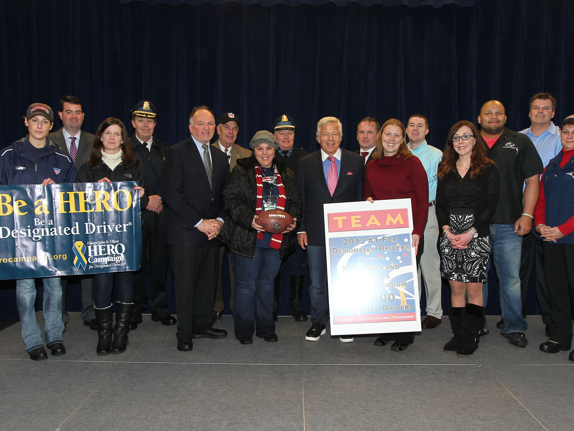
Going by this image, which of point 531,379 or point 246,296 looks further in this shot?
point 246,296

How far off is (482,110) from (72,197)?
10.7 feet

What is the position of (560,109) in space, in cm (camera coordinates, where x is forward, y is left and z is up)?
(430, -271, 106)

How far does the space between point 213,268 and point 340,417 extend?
1.61 m

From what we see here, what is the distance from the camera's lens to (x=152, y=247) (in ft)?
12.8

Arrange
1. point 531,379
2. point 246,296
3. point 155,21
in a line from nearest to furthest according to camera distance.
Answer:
1. point 531,379
2. point 246,296
3. point 155,21

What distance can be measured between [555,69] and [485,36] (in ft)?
2.50

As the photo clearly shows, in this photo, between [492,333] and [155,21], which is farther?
[155,21]

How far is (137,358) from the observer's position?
3.09 metres

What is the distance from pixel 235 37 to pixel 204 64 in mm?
418

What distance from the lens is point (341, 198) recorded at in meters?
3.31

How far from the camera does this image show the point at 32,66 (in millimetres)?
4299

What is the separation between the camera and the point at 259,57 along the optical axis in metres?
4.38

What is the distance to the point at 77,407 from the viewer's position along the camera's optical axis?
2.37m

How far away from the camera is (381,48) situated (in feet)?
14.4

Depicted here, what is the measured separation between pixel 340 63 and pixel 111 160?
2.53 metres

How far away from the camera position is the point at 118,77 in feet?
14.4

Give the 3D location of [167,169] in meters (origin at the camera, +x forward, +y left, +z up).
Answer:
(3.20, 0.91, 0.35)

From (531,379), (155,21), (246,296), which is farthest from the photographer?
(155,21)

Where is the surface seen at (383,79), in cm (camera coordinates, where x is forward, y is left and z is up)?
(441, -100, 140)

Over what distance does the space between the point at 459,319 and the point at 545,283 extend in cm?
89

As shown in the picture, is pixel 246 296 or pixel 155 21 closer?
pixel 246 296

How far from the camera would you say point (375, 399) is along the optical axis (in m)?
2.49
